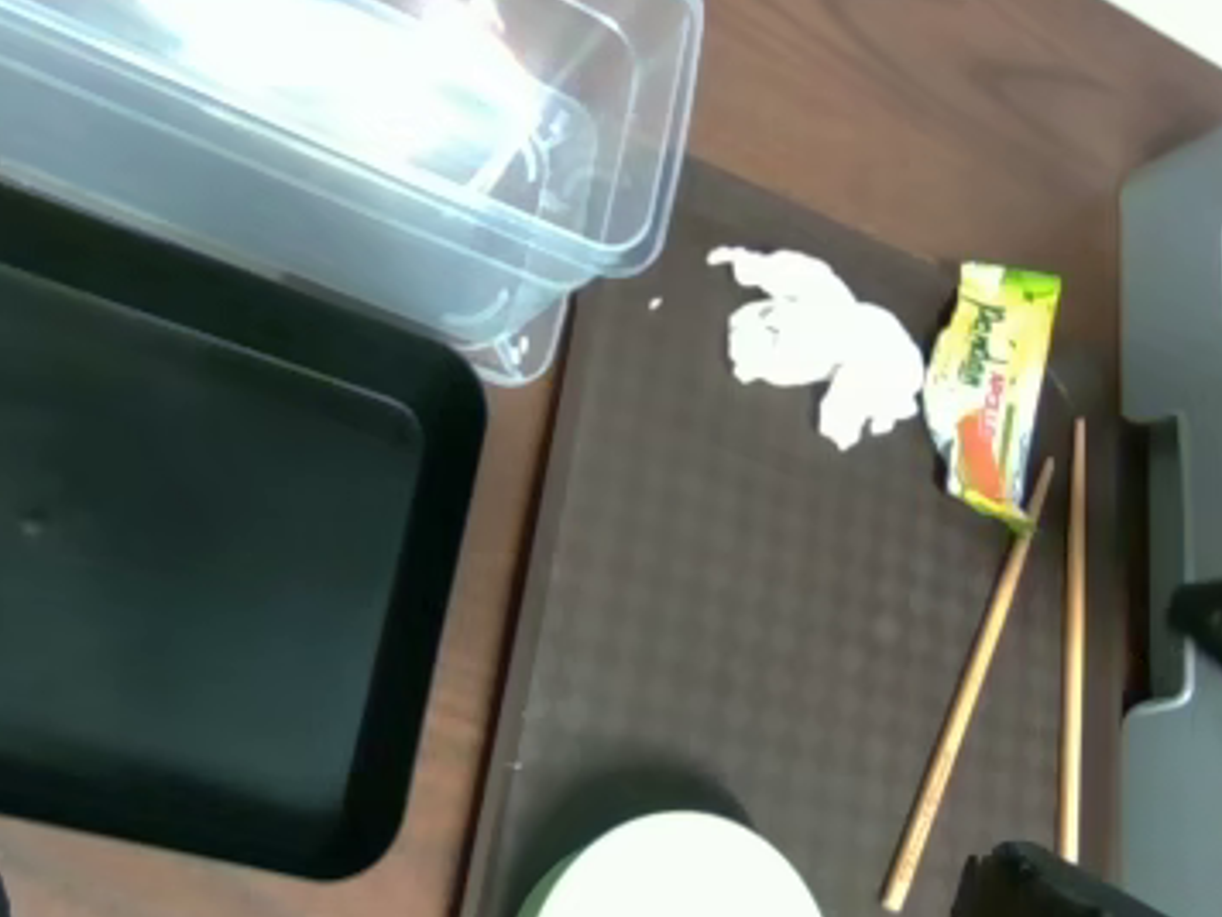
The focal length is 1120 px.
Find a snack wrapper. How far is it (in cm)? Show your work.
Location: (993, 345)
Edges: (972, 507), (1000, 268)
Span in the image = √((1000 − 972)² + (507 − 268)²) = 241 px
Physical span ≈ 11.6 cm
Depth = focal length × physical span / span in the image = 1120 × 11.6 / 241 = 53.9 cm
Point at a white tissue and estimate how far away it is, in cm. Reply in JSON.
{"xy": [808, 334], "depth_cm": 49.5}
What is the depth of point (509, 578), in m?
0.426
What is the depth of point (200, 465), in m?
0.390
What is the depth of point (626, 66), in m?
0.419
